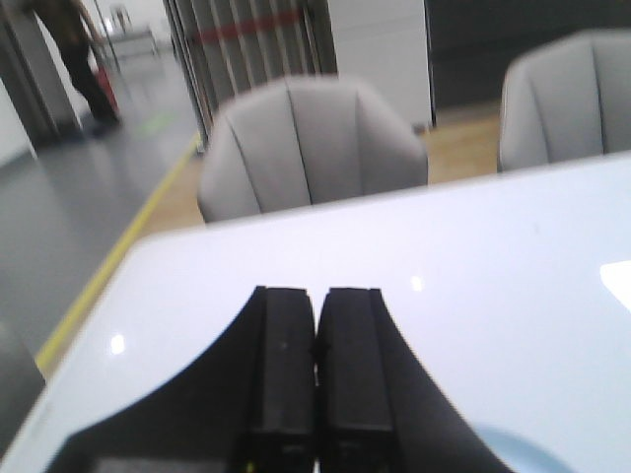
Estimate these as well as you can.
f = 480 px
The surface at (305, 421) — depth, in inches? 2.9 in.
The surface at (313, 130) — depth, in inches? 43.1 in.
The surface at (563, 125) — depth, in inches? 38.5 in.
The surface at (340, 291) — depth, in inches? 4.2 in.
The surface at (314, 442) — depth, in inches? 2.8 in.
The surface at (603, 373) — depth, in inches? 17.2 in.
